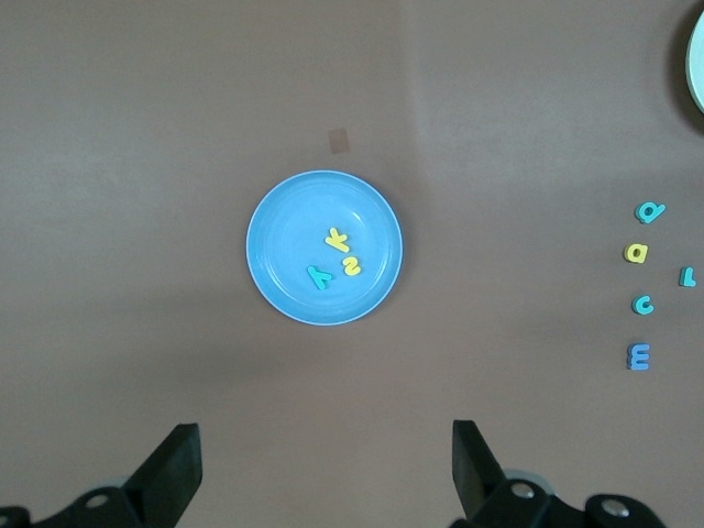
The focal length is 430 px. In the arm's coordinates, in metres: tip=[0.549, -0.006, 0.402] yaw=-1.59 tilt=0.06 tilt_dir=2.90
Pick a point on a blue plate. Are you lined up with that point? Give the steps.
Blue plate: pixel (319, 283)
Going straight down, the gripper lands at: (351, 271)
Gap right in the picture ≈ -0.043 m
Gap up in the picture ≈ -0.015 m
Picture right, in the arm's axes = (cos(yaw), sin(yaw)) = (cos(-1.59), sin(-1.59)) = (-0.019, -1.000)
Picture up, in the arm's axes = (-sin(yaw), cos(yaw)) = (1.000, -0.019)
Move = gap right * picture right + gap up * picture up = -0.043 * (-0.019, -1.000) + (-0.015) * (1.000, -0.019) = (-0.014, 0.043) m
Target = tip + move = (0.549, -0.006) + (-0.014, 0.043) = (0.535, 0.037) m
Length of the move = sqrt((-0.014)^2 + 0.043^2) = 0.045 m
Lined up (within 0.02 m)? 0.045 >= 0.02, so no
